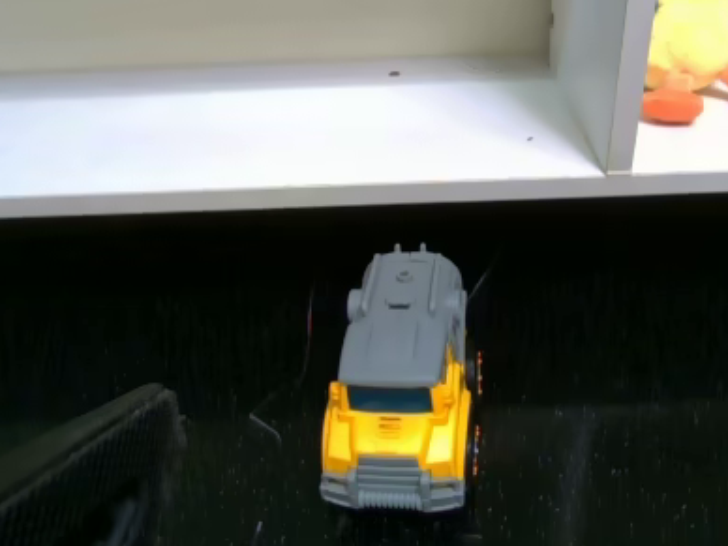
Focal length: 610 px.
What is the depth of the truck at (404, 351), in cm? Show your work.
Real size ≈ 10.8 cm
Opposite edges: (397, 509), (409, 252)
Size in pixels = sqrt((409 - 397)^2 + (509 - 252)^2) = 257 px
Distance = focal length * real size / size in pixels = 610 * 10.8 / 257 = 25.6 cm
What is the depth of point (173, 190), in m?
0.302
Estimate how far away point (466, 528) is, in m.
0.246
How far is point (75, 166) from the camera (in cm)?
32.8
